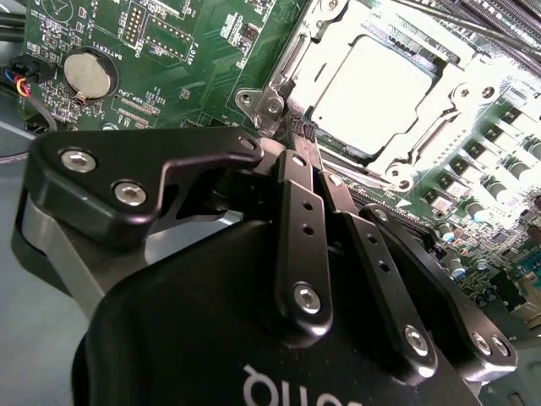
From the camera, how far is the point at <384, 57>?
135 mm
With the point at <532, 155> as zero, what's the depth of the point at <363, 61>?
-29 mm
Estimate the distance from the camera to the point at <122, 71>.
150 mm
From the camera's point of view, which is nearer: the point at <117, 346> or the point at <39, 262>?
The point at <117, 346>
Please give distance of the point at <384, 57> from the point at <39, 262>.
138 mm
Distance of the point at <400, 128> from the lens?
154 mm
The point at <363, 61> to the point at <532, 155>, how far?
103 mm
